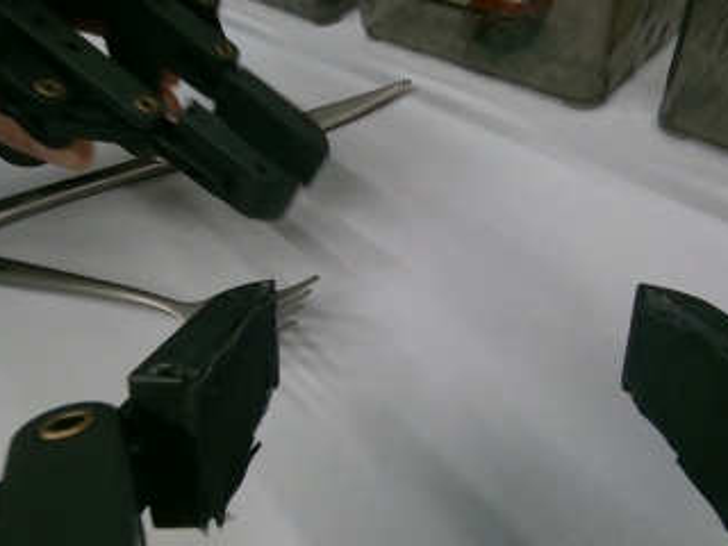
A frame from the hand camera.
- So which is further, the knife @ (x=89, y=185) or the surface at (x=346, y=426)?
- Farther: the knife @ (x=89, y=185)
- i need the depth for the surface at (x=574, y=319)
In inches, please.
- 5.6 inches.
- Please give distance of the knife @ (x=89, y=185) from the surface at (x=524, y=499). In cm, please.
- About 23.2 centimetres, straight-line.
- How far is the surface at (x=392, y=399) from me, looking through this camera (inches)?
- Estimated at 5.6 inches.
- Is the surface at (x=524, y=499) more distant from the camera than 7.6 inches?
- Nope.
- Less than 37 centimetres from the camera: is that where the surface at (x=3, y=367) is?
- Yep.
